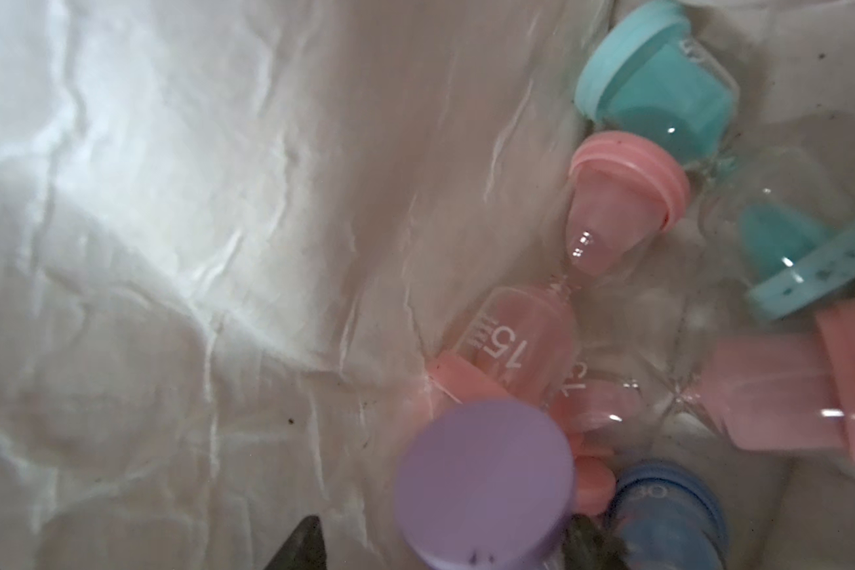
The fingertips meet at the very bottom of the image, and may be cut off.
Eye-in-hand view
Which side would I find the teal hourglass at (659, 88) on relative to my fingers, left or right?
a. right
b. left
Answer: a.
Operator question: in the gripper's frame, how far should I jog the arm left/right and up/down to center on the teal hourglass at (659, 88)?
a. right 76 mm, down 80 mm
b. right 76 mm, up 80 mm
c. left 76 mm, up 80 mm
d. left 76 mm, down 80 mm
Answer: b.
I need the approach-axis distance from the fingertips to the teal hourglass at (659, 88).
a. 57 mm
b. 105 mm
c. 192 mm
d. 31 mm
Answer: b.
